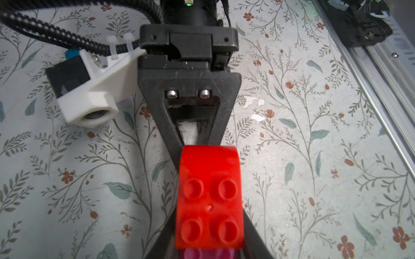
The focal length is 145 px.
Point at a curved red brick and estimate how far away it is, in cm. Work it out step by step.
Position in the image: (209, 201)
Opposite edges: (177, 197), (241, 198)
Size in pixels = √((241 − 177)² + (198 − 197)²) = 64 px
Actual size ≈ 3.1 cm
Distance = focal length × actual size / size in pixels = 145 × 3.1 / 64 = 7.0 cm
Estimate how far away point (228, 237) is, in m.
0.065
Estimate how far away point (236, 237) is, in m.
0.064
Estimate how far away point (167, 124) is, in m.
0.105
